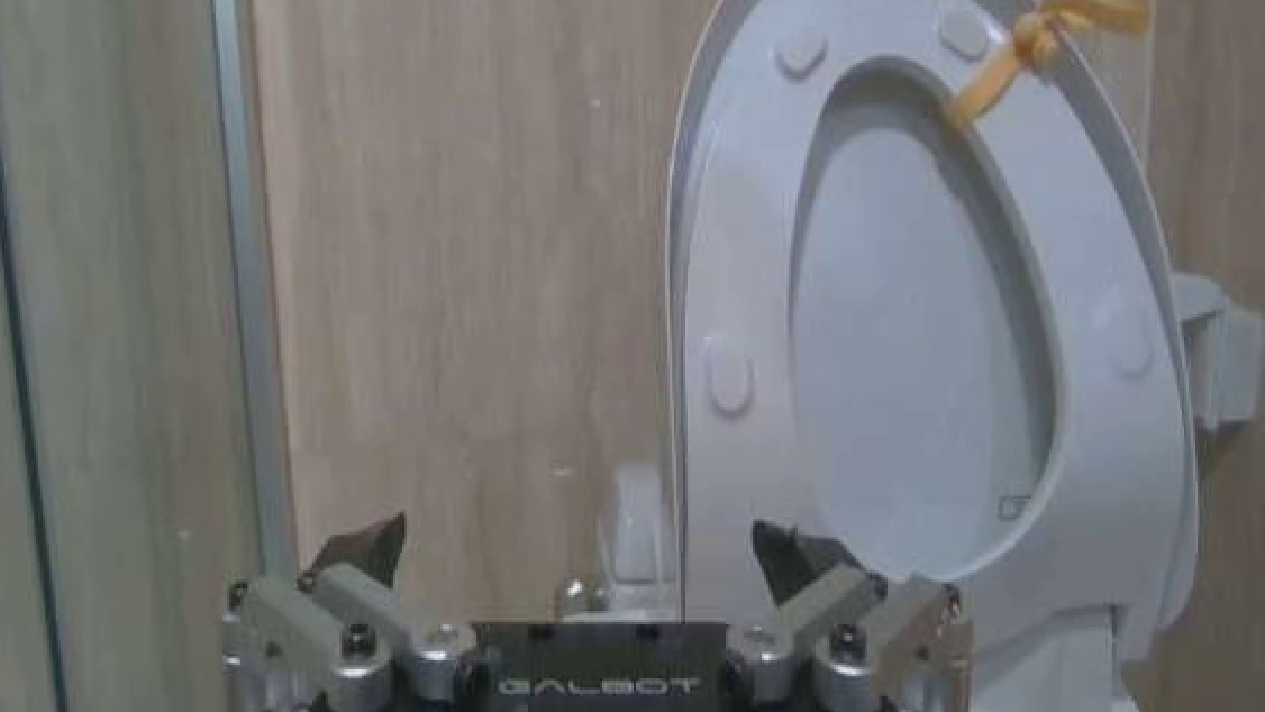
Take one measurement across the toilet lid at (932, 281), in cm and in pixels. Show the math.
Real size ≈ 37.1 cm
Edge pixels: (667, 292), (1168, 272)
Size in the image = √((1168 − 667)² + (292 − 272)²) = 501 px
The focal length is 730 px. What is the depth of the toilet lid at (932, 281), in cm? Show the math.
Depth = focal length × real size ÷ size in the image = 730 × 37.1 ÷ 501 = 54.1 cm
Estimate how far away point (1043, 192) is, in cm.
54.9
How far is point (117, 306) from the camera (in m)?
0.763
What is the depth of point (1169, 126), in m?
0.845
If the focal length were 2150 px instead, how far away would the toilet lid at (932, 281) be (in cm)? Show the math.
Depth = focal length × real size ÷ size in the image = 2150 × 37.1 ÷ 501 = 159.2 cm
